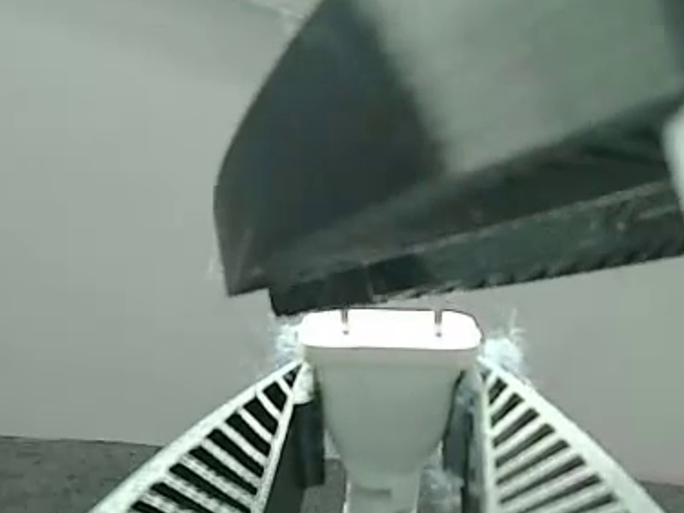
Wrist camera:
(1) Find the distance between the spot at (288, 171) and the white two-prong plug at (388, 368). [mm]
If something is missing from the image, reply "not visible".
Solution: ~44 mm
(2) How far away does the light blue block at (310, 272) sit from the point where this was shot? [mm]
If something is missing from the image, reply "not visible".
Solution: not visible
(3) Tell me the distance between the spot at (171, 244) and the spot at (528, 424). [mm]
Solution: ~325 mm
